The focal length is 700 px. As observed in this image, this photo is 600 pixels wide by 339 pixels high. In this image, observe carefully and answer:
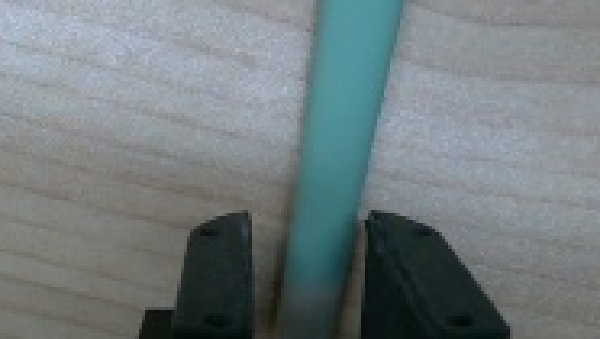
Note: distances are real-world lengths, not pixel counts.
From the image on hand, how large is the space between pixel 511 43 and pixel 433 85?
0.048ft

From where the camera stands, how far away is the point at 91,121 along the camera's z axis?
0.113m

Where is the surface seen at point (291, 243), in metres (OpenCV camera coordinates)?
(-0.001, 0.011, 0.103)

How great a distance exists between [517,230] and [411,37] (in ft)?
0.120

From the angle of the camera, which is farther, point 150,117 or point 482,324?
point 150,117

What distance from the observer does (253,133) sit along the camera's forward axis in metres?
0.115

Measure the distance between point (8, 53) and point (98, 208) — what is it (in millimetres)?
29

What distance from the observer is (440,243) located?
0.088 metres

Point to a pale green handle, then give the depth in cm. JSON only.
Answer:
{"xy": [359, 33], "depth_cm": 11.1}

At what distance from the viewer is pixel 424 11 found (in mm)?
118

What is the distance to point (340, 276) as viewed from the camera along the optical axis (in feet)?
0.321

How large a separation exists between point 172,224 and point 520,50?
0.064 metres

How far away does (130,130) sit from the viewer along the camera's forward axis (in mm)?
113

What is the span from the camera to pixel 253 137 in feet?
0.378

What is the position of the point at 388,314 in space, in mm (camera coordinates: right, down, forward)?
(10, 17, 84)

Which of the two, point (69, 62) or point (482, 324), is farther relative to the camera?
point (69, 62)

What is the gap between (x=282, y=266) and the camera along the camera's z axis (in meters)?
0.101
